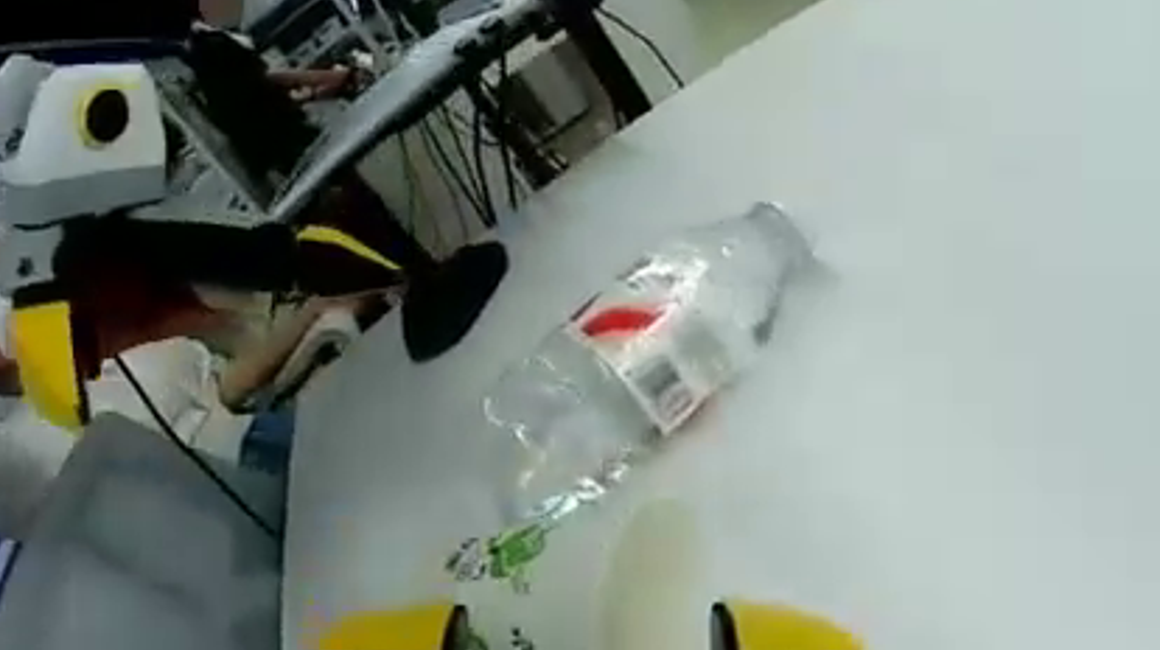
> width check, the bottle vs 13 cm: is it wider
no
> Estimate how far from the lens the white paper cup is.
approx. 12.9 cm
